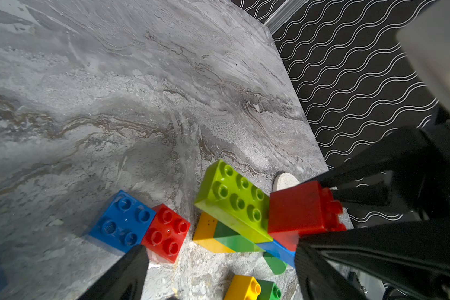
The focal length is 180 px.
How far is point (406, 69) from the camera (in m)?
0.475
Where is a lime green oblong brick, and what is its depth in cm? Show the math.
Location: (230, 197)
Edge pixels: (203, 179), (268, 222)
Span in the image = sqrt((268 - 203)^2 + (222 - 179)^2) = 78 px
Actual span ≈ 5.8 cm
Distance from the camera = focal length * actual span / span in the image = 180 * 5.8 / 78 = 13.4 cm
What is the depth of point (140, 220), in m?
0.132
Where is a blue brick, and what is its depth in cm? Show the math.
Location: (121, 227)
Edge pixels: (104, 211), (143, 236)
Span in the image = sqrt((143 - 104)^2 + (236 - 211)^2) = 46 px
Actual span ≈ 3.1 cm
Distance from the camera = focal length * actual span / span in the image = 180 * 3.1 / 46 = 12.1 cm
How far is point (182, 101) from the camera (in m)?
0.257
